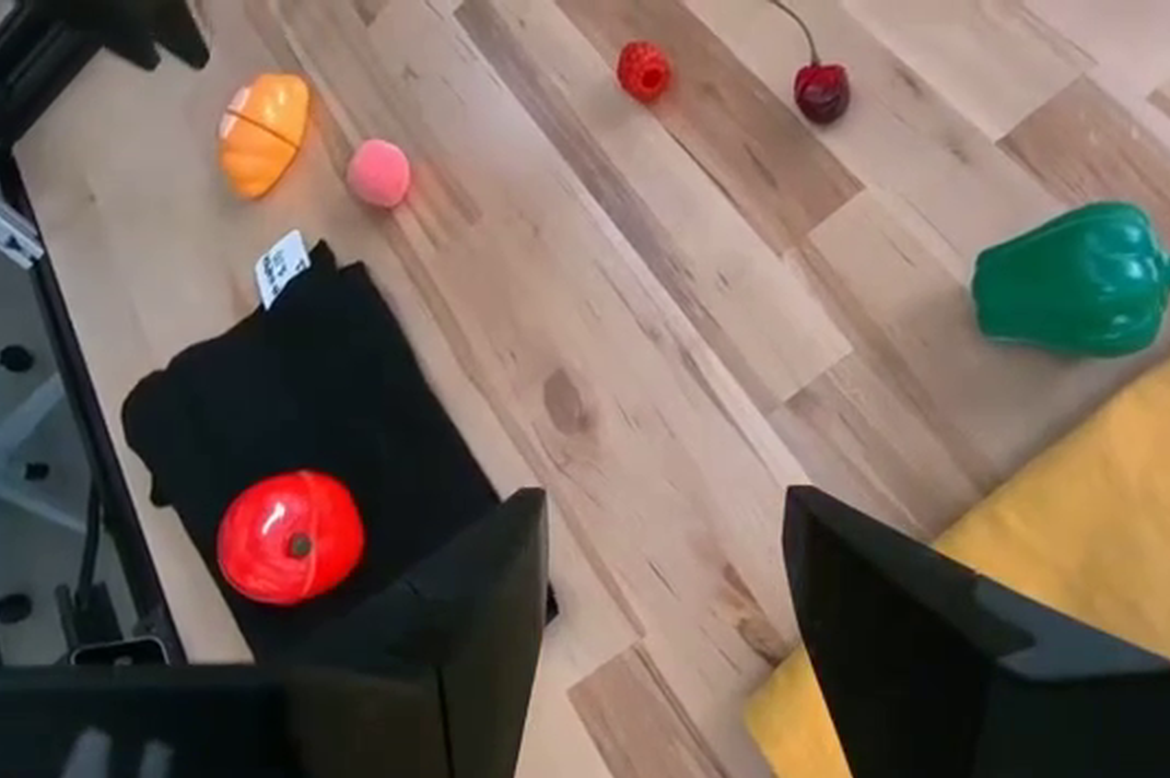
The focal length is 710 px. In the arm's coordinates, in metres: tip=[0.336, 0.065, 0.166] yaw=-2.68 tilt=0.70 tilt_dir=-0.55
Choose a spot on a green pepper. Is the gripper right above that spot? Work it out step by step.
Green pepper: pixel (1077, 280)
Going straight down, the gripper lands at: (830, 540)
Offset right in the picture ≈ 0.083 m
Offset up in the picture ≈ 0.076 m
Picture right, in the arm's axes = (cos(yaw), sin(yaw)) = (cos(-2.68), sin(-2.68)) = (-0.895, -0.445)
Picture up, in the arm's axes = (-sin(yaw), cos(yaw)) = (0.445, -0.895)
Move = offset right × picture right + offset up × picture up = 0.083 × (-0.895, -0.445) + 0.076 × (0.445, -0.895) = (-0.040, -0.105) m
Goal = tip + move = (0.336, 0.065) + (-0.040, -0.105) = (0.296, -0.040) m
Length of the move = √((-0.040)² + (-0.105)²) = 0.112 m
Lined up (within 0.02 m)? 0.112 ≥ 0.02, so no
